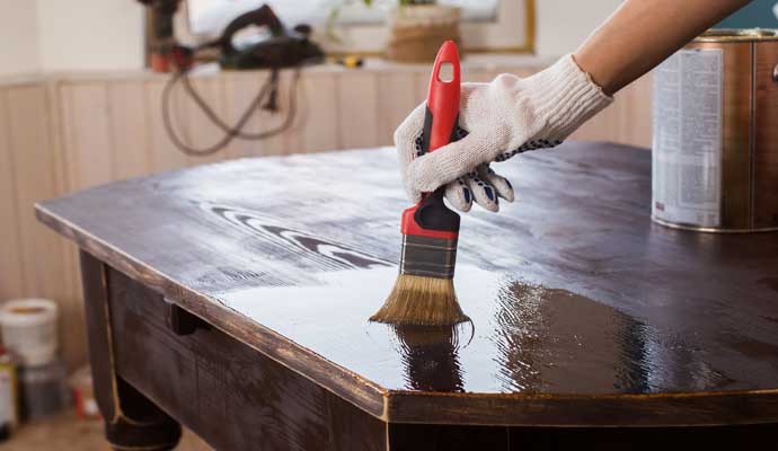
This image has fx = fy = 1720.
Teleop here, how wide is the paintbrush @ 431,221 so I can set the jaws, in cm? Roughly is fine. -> 5 centimetres.
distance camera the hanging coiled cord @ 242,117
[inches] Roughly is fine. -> 118 inches.
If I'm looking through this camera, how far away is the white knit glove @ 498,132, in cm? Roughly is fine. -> 151 centimetres.
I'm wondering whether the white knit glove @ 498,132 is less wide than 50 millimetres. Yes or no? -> No.
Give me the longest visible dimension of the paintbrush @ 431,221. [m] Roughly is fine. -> 0.25 metres.
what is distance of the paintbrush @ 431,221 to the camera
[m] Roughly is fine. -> 1.49 metres.
